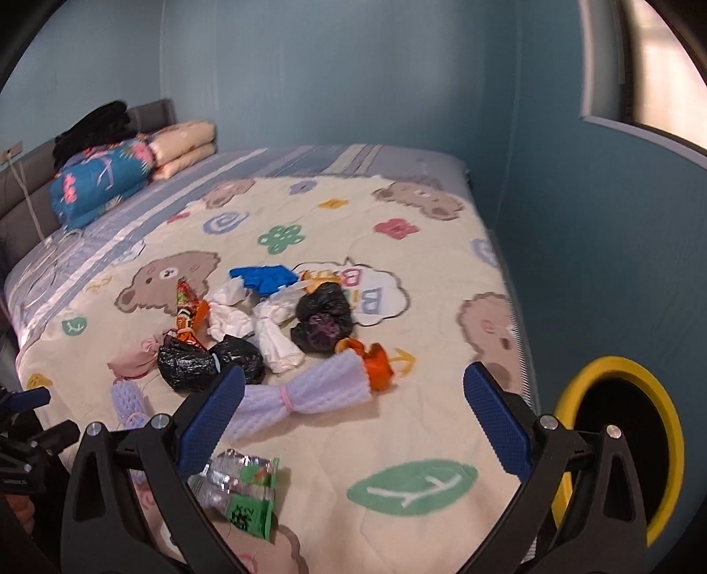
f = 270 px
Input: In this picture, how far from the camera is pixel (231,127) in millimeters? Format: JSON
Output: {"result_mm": 1648}
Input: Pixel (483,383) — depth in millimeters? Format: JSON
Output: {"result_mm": 93}
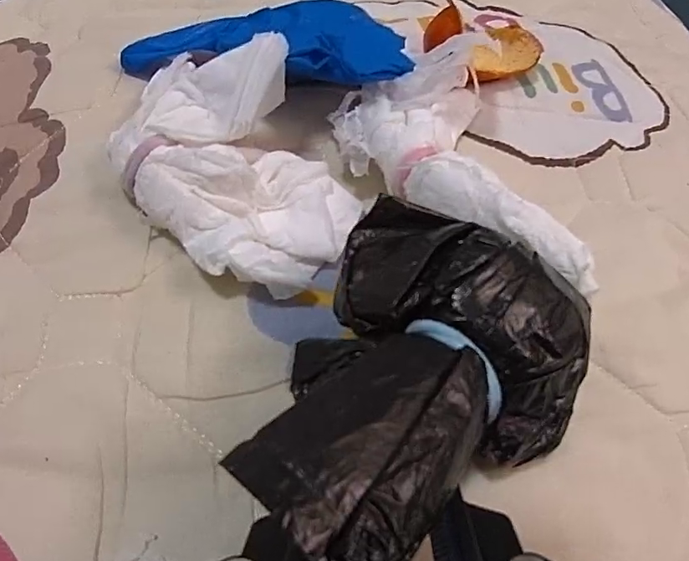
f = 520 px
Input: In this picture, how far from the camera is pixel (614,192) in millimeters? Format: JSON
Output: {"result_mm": 209}
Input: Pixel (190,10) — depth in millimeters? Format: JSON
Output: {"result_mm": 256}
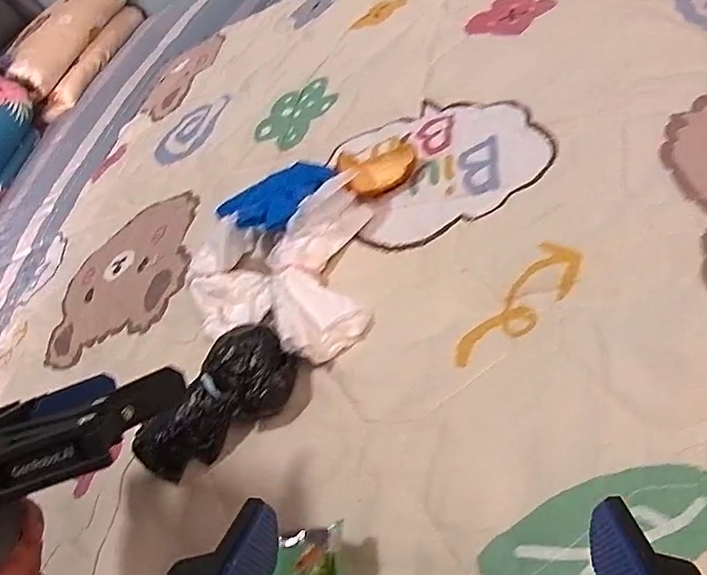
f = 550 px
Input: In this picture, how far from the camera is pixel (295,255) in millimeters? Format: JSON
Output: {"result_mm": 370}
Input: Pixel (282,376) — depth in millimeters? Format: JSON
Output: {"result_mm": 307}
